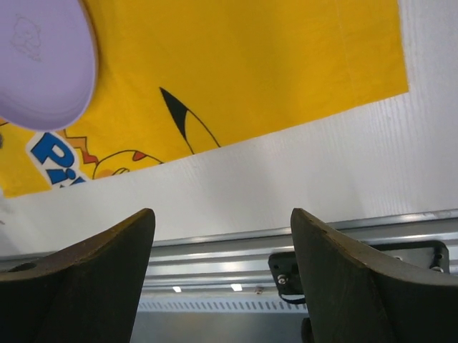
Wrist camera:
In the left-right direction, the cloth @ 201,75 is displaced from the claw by 2 cm left.
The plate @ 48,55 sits 29 cm from the gripper's fingertips.
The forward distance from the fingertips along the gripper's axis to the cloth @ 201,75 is 17 cm.
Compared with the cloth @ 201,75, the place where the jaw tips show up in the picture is lower.
